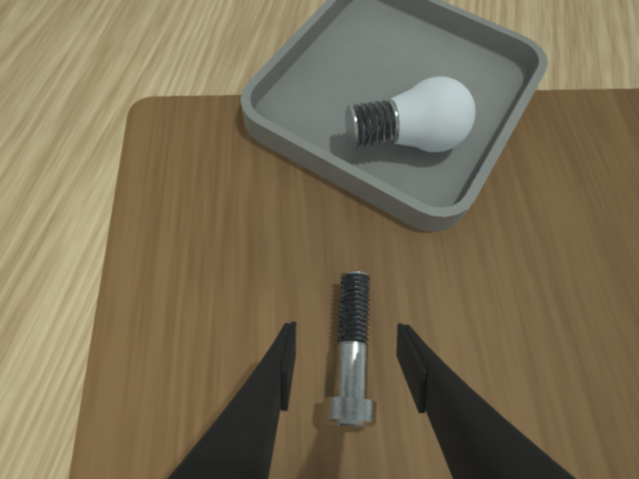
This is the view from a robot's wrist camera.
jaws-to-spot at (349,8) translation ... right 0 inches, up 7 inches, forward 8 inches
gripper line-up move for the bulb at (415,117) ... right 2 inches, up 4 inches
camera depth of the bolt at (351,357) ... 8 inches
the spot at (556,398) offset from gripper (L/R) ... right 4 inches
gap fingertips the tray at (384,67) ... 8 inches
forward TCP travel left to the bulb at (415,117) ... 4 inches
